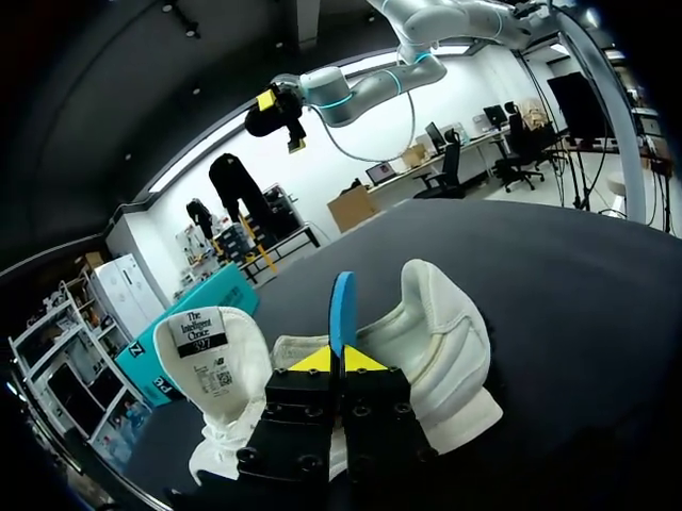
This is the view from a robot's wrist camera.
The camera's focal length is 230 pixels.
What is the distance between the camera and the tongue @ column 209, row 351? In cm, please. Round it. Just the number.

12

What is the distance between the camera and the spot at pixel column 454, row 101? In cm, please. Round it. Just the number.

284

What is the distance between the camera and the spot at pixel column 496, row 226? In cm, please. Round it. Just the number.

33

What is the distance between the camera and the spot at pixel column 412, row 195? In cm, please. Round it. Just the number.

310

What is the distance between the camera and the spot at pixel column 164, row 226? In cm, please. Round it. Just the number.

293

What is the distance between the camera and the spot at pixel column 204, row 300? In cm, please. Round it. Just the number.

42

